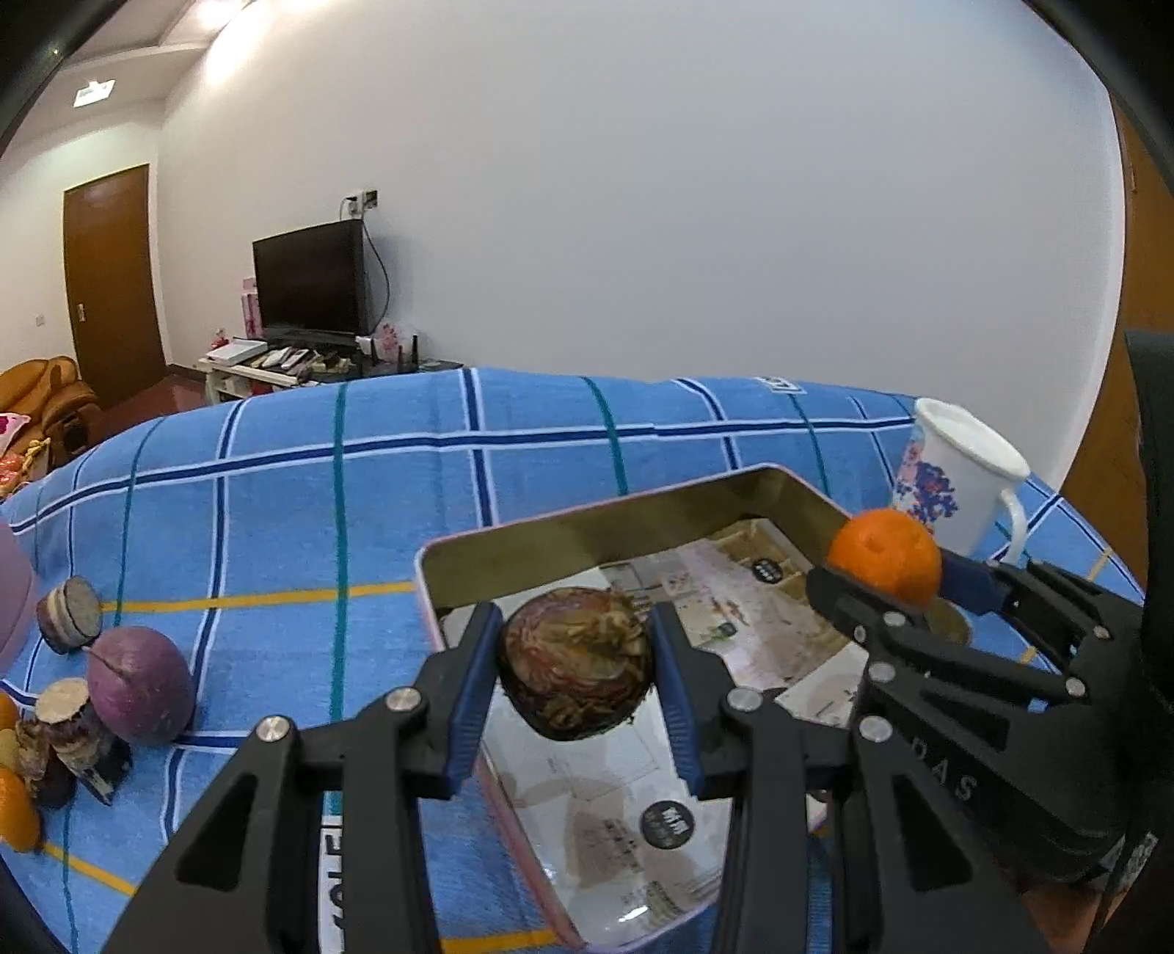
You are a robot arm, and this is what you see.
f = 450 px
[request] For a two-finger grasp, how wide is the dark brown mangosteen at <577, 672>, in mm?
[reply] 37 millimeters
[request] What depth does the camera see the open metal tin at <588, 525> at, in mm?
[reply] 199 millimeters
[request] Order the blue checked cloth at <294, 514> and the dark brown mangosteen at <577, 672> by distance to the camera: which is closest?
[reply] the dark brown mangosteen
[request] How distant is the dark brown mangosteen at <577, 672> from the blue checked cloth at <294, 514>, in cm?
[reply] 18.8 centimeters
